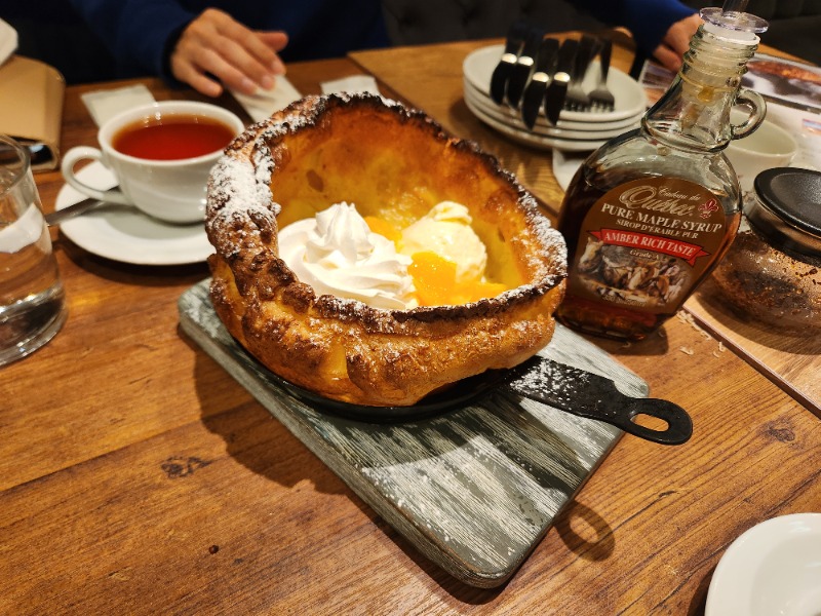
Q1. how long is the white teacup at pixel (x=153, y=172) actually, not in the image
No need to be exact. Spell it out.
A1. twelve centimetres

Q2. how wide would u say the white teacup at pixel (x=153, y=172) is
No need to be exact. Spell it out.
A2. eight centimetres

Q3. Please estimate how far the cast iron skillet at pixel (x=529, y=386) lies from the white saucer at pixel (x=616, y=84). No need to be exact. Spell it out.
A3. forty-two centimetres

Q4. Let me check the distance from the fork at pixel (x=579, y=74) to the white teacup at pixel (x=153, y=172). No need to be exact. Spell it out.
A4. thirty-nine centimetres

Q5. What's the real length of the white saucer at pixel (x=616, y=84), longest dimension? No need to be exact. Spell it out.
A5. seventeen centimetres

